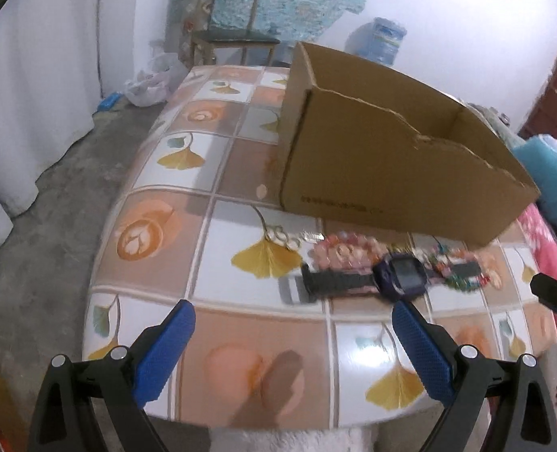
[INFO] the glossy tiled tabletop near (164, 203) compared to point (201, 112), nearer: The glossy tiled tabletop near (164, 203)
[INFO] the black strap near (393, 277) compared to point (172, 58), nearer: The black strap near (393, 277)
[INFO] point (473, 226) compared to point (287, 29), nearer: Point (473, 226)
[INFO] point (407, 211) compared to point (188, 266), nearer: Point (188, 266)
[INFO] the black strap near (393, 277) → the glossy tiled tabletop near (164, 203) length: 20.6 cm
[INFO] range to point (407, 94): 31.3 cm
